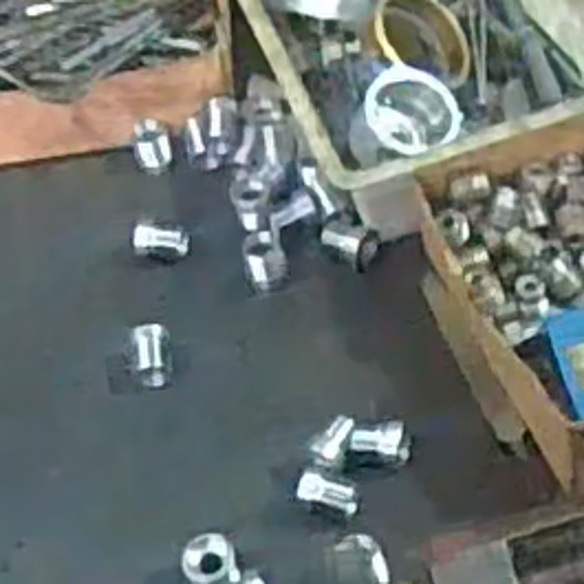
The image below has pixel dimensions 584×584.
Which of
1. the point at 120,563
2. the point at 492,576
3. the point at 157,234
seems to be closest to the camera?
the point at 492,576

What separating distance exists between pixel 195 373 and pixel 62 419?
64mm

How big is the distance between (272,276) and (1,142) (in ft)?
0.538

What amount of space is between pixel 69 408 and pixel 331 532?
0.497 feet

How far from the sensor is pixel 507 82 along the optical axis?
0.637 meters

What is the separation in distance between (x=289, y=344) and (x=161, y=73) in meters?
0.164

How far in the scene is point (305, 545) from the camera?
507 millimetres

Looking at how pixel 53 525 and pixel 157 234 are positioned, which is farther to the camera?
pixel 157 234

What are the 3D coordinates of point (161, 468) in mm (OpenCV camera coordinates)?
(-57, 78, 559)

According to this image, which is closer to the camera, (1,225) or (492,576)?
(492,576)

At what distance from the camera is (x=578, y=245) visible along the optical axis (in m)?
0.567

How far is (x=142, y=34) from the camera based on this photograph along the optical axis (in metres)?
0.691

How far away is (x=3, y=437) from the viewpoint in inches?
23.10

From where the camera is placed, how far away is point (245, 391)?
0.580 m

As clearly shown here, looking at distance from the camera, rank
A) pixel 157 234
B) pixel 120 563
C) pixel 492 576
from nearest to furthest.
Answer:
pixel 492 576 < pixel 120 563 < pixel 157 234

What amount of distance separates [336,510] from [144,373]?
11.4 centimetres

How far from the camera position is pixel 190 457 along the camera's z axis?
0.561 metres

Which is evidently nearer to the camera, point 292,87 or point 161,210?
point 292,87

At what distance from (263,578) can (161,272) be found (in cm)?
19.3

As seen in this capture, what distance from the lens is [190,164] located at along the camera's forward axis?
0.661m

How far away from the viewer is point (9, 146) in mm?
658

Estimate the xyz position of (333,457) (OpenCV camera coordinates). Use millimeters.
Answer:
(18, 70, 523)

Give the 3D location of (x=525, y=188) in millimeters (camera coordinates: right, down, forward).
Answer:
(112, -50, 583)
